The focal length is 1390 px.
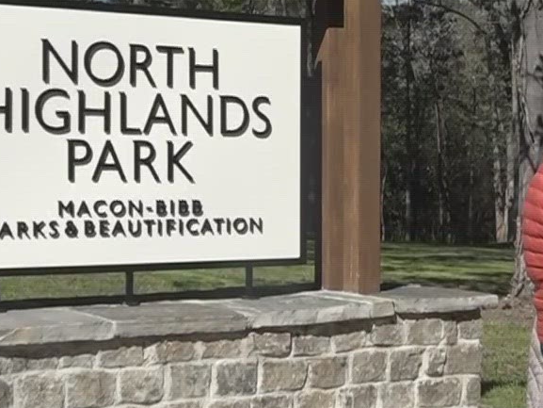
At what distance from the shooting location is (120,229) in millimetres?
7139

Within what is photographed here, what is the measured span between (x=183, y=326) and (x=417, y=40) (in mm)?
37619

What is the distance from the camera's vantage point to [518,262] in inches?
579

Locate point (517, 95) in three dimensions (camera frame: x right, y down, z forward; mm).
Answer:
(2549, -1133, 14309)

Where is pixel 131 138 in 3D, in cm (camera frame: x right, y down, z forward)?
(-68, -33, 713)

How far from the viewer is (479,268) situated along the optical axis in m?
21.0

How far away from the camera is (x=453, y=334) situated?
24.7 ft

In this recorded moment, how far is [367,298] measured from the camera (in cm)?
739

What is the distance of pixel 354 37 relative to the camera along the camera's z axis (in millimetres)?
7620

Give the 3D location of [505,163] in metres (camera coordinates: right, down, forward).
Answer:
(7.21, -1.25, 42.50)

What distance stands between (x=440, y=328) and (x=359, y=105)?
1.30 m

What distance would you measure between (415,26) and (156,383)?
36.3 meters

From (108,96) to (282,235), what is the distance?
4.10 feet

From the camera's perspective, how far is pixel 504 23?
29352 millimetres

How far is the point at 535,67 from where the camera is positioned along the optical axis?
12.9m

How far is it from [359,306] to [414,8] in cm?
3110

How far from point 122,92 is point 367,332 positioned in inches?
68.3

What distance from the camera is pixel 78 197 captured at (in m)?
7.02
